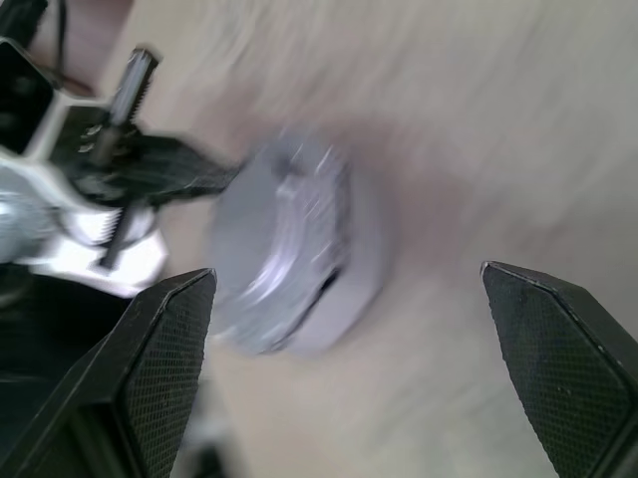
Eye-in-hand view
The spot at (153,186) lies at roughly 19 cm from the camera.
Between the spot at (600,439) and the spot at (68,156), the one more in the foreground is the spot at (600,439).
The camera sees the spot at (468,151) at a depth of 15 cm.
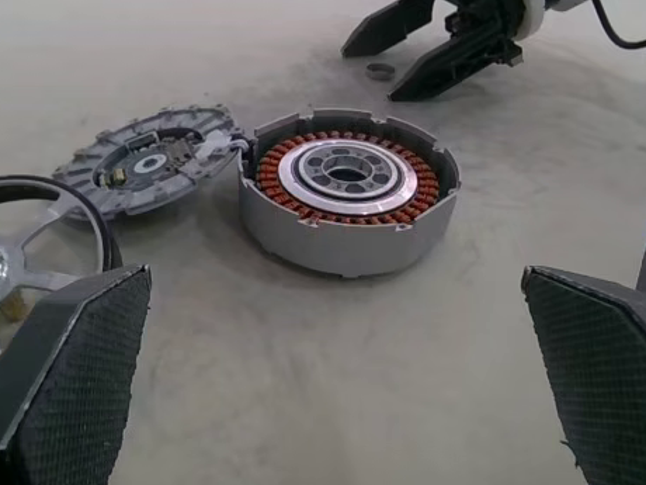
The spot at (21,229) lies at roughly 18 cm from the camera.
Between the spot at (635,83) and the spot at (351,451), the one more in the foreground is the spot at (351,451).
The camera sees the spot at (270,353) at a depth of 19 cm.
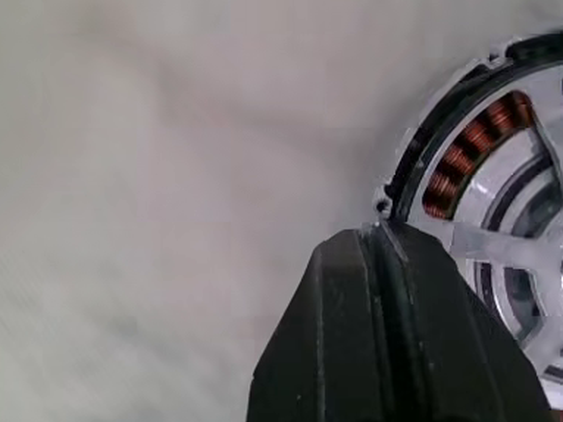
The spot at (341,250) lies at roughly 8 cm from the camera.
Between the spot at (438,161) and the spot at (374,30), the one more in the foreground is the spot at (438,161).
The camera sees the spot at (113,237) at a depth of 15 cm.
